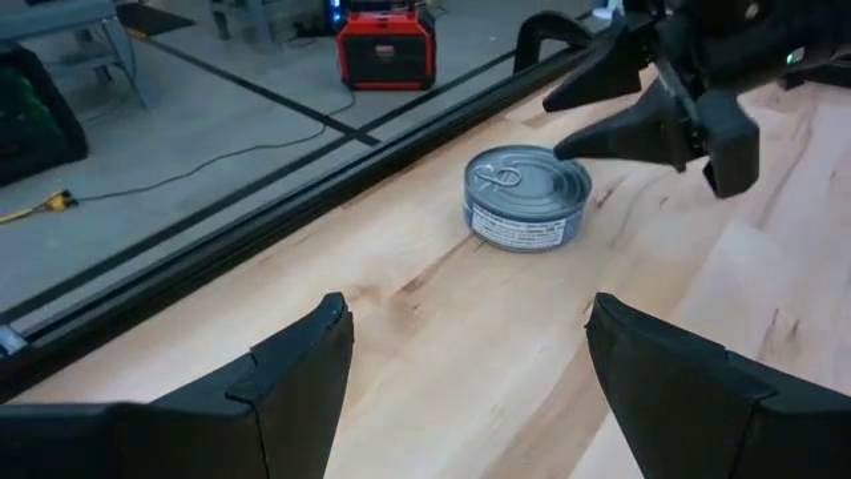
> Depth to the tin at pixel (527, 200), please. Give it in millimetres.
289 millimetres
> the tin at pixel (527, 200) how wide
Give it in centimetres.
8.2 centimetres
